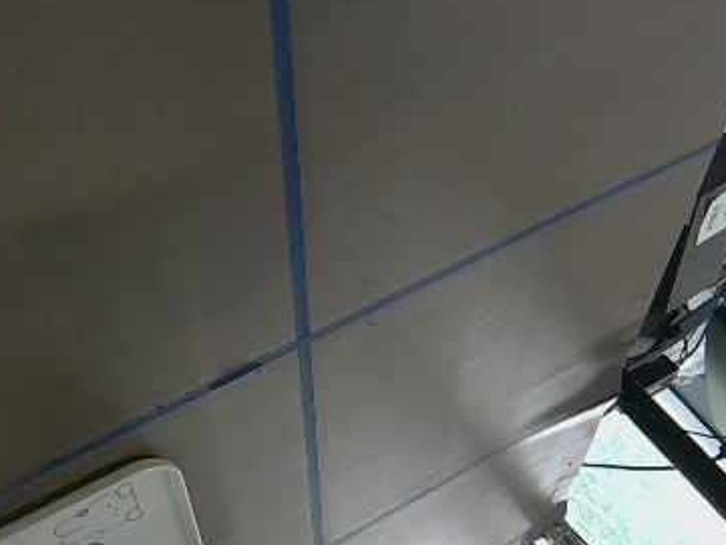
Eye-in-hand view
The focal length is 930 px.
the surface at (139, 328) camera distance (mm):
557
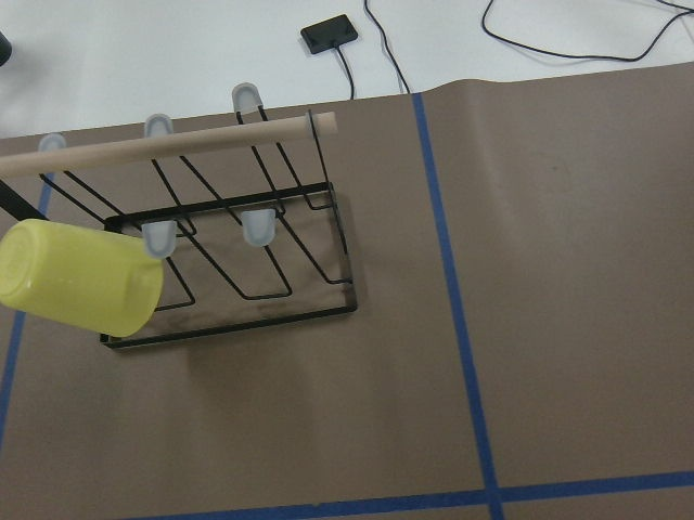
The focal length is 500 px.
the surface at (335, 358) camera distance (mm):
431
